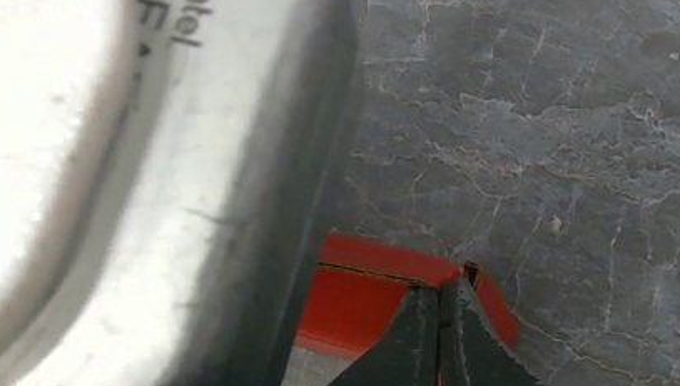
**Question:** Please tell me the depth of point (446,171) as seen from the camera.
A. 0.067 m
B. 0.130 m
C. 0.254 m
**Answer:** C

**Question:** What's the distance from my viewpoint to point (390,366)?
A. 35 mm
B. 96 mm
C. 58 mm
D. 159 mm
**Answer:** B

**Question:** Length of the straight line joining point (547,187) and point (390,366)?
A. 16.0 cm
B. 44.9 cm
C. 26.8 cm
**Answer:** A

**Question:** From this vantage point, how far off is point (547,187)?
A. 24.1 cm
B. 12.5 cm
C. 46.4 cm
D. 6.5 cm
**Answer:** A

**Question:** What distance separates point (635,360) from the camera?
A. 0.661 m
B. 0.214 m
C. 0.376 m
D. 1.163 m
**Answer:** B

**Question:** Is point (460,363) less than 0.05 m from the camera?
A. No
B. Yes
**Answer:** A

